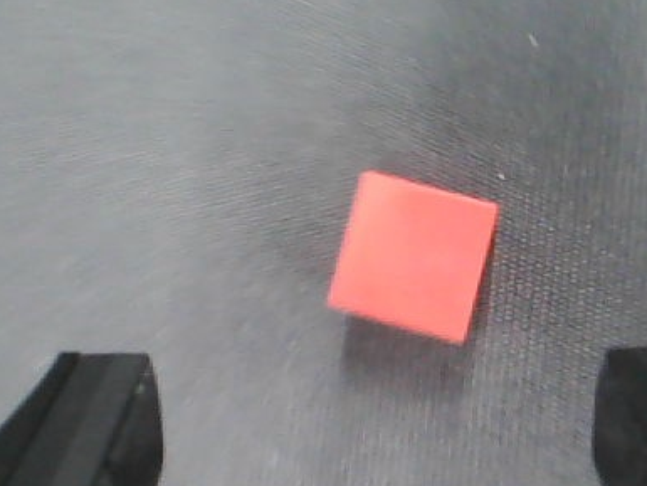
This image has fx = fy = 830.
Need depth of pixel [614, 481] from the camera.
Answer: ~11.0 cm
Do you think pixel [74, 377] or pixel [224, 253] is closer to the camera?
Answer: pixel [74, 377]
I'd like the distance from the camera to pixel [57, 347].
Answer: ~25.5 cm
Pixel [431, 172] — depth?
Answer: ~23.9 cm
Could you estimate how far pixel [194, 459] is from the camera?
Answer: ~24.6 cm
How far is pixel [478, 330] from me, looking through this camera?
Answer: ~23.4 cm
